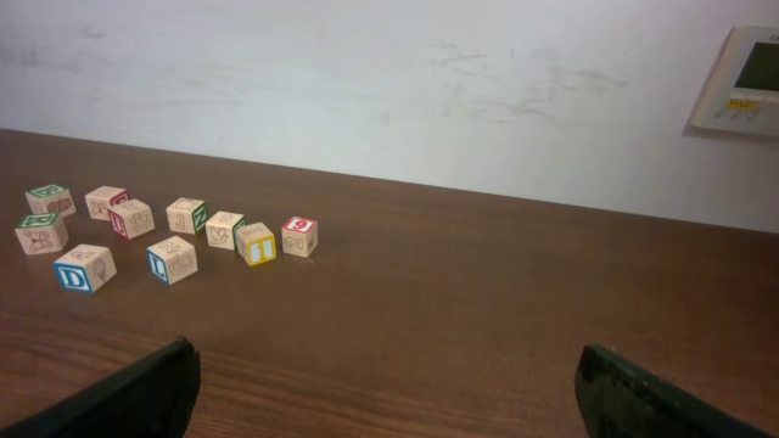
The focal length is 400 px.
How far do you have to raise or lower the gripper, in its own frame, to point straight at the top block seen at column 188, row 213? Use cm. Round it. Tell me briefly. It's 11 cm down in the gripper's frame.
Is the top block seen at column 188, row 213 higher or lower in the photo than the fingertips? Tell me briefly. The top block seen at column 188, row 213 is higher in the photo.
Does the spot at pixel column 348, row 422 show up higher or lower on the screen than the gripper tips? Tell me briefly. The spot at pixel column 348, row 422 is lower in the image.
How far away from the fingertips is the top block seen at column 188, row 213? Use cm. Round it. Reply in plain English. Around 41 cm to the top block seen at column 188, row 213.
